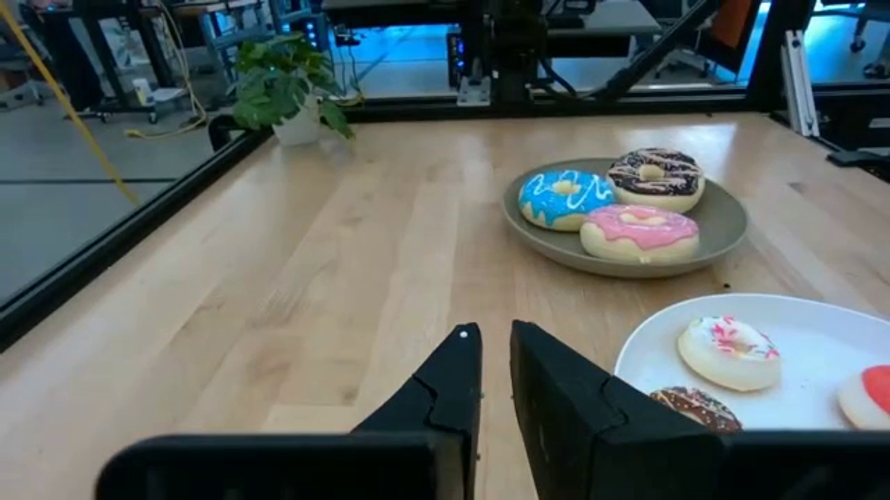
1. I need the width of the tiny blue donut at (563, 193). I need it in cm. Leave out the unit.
8.1
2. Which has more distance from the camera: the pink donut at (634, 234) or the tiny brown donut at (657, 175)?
tiny brown donut
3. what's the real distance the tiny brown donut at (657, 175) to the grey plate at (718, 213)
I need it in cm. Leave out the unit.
5.9
